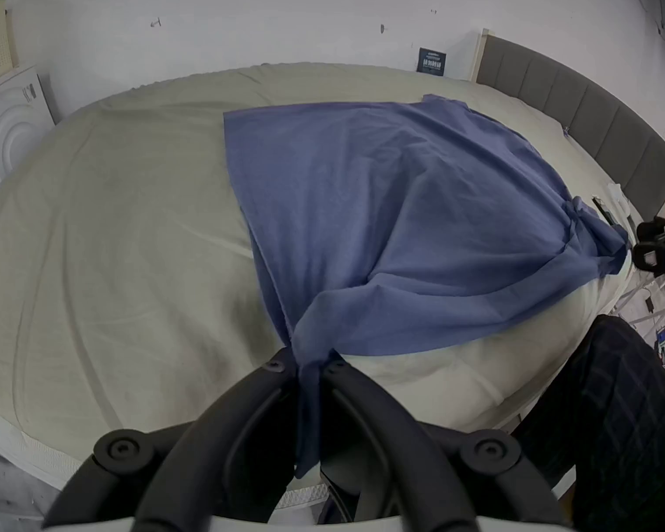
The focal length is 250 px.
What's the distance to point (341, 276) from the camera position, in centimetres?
18.6 centimetres
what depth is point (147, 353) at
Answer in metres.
0.145 metres
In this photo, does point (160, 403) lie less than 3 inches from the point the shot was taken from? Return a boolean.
False
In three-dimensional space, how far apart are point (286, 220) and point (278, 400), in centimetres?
16.8 centimetres
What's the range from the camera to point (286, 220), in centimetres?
21.7 centimetres
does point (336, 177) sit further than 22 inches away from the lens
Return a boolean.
False
